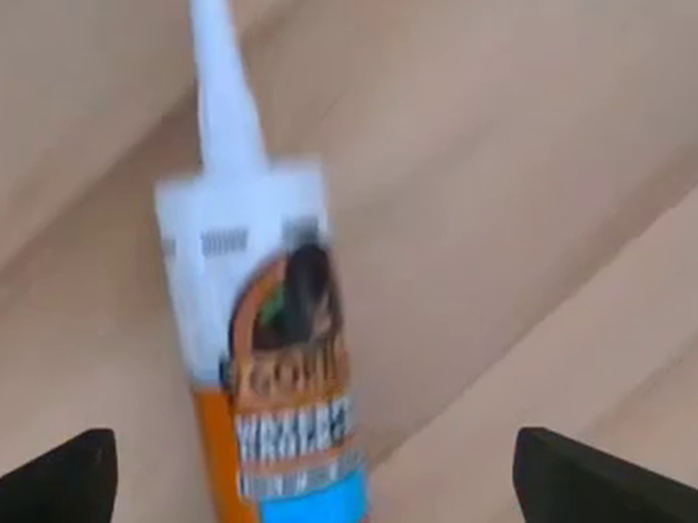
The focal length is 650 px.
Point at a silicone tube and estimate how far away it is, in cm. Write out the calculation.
Pixel: (254, 292)
Opposite edges: (184, 358), (342, 334)
Size in the image = √((342 − 184)² + (358 − 334)²) = 160 px
Real size ≈ 4.5 cm
Distance = focal length × real size ÷ size in the image = 650 × 4.5 ÷ 160 = 18.3 cm
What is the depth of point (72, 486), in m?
0.09
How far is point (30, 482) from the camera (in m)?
0.08
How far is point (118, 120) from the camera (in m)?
0.20
